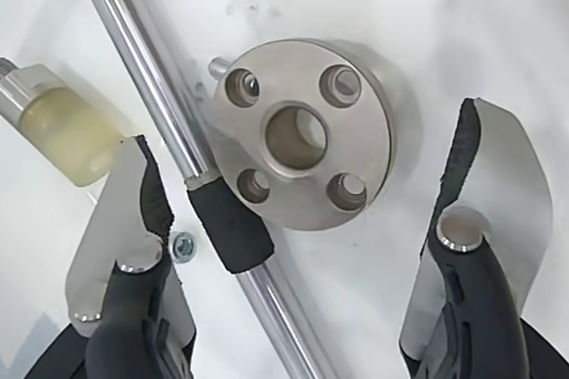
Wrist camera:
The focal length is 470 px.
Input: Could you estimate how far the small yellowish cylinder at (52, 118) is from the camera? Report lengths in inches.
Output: It's roughly 6.8 in from the lens.
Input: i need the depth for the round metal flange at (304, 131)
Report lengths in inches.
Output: Estimated at 5.9 in.
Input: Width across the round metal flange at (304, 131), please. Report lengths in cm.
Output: I'd put it at 5.9 cm.
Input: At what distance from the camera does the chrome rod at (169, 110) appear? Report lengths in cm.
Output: It's roughly 16.4 cm from the lens.
